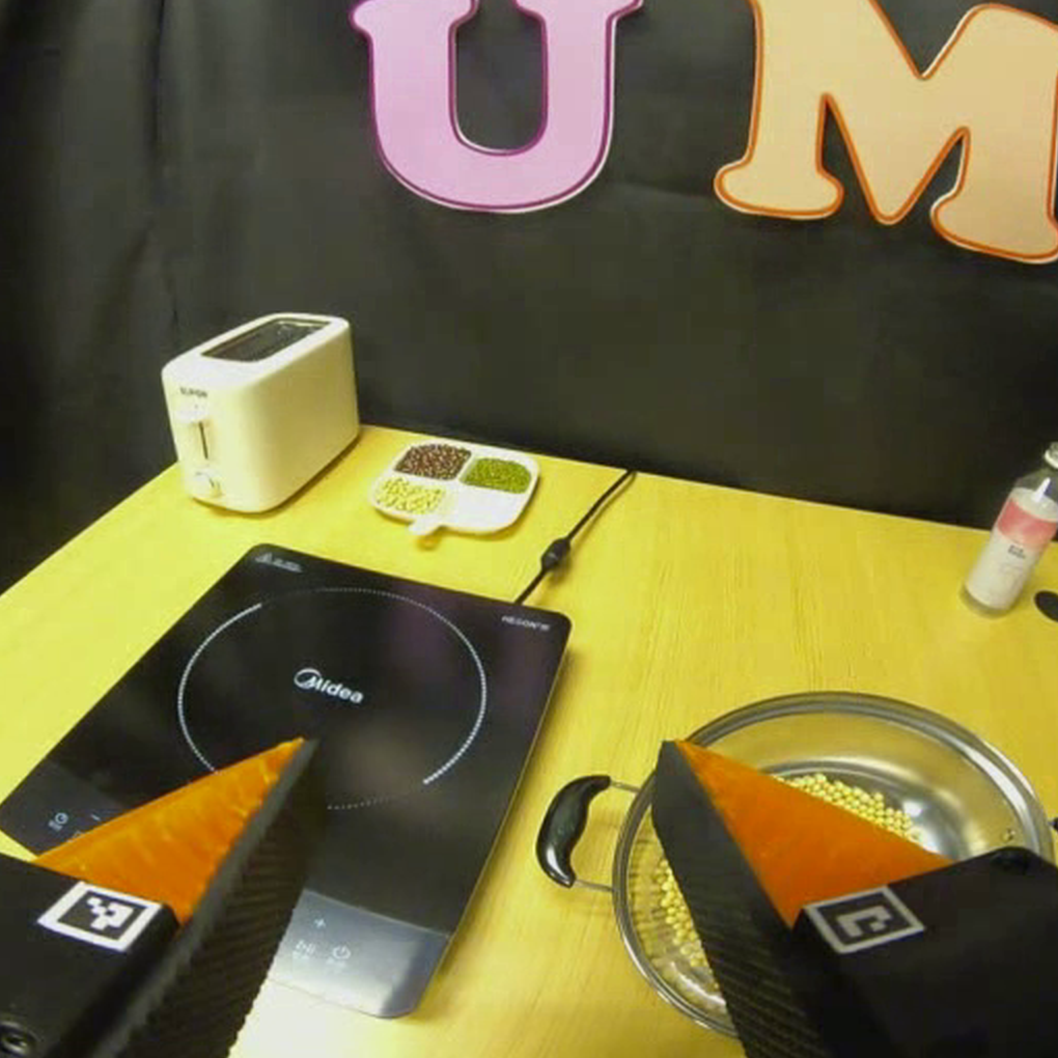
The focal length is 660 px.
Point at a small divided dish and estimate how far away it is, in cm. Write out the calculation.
Position in the image: (455, 488)
Opposite edges: (382, 479), (530, 502)
Span in the image = sqrt((530 - 382)^2 + (502 - 479)^2) = 150 px
Real span: about 15.2 cm
Depth = focal length * real span / span in the image = 660 * 15.2 / 150 = 66.9 cm
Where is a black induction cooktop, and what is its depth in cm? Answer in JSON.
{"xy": [326, 710], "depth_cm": 35.6}
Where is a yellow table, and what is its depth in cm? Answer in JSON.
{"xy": [803, 606], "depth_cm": 50.9}
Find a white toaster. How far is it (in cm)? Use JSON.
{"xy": [260, 409], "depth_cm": 56.4}
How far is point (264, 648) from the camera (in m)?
0.40
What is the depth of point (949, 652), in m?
0.44
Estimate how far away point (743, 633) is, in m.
0.49
